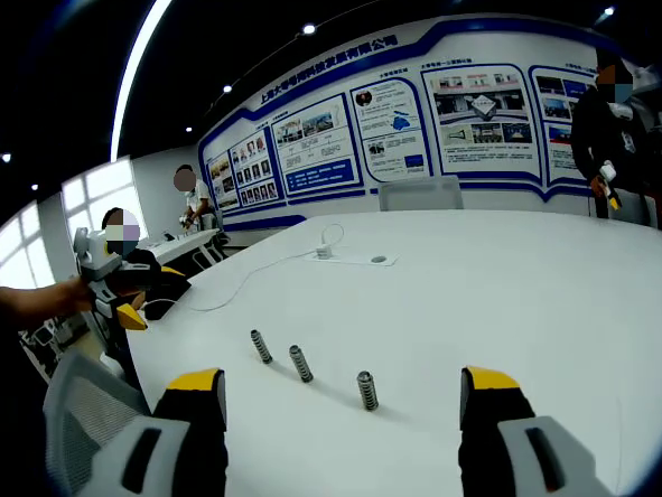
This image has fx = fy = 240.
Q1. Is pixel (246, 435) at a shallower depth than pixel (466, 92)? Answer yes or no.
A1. yes

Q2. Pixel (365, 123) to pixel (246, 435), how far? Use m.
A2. 2.48 m

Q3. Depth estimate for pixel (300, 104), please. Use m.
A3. 2.46 m

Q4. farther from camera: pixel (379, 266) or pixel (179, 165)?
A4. pixel (179, 165)

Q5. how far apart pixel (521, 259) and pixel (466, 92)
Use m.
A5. 1.88 m

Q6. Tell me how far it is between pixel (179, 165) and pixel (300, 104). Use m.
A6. 3.14 m

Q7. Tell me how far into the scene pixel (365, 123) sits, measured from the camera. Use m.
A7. 2.14 m

